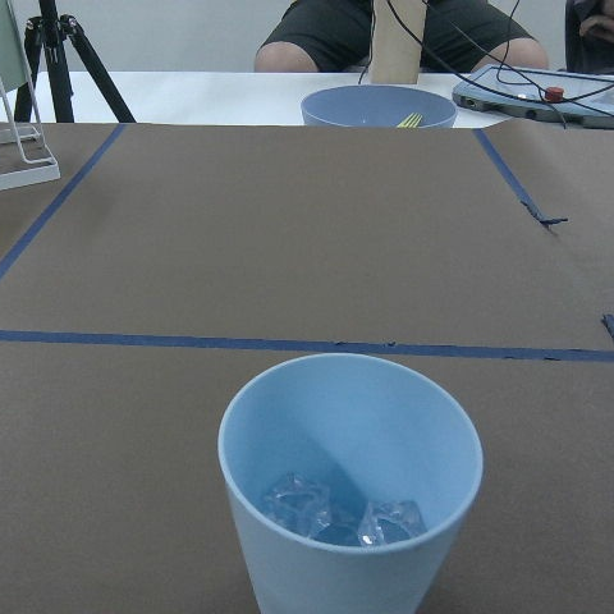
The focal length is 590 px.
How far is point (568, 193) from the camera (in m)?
0.519
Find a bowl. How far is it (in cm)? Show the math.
Location: (349, 105)
Edges: (301, 104), (456, 106)
Apparent size = √((456 − 301)² + (106 − 104)²) = 155 px
True size ≈ 19.8 cm
Depth = focal length × true size / apparent size = 590 × 19.8 / 155 = 75.4 cm
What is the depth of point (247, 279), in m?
0.411
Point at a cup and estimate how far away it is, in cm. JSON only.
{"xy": [356, 422], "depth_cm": 21.9}
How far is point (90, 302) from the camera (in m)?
0.389
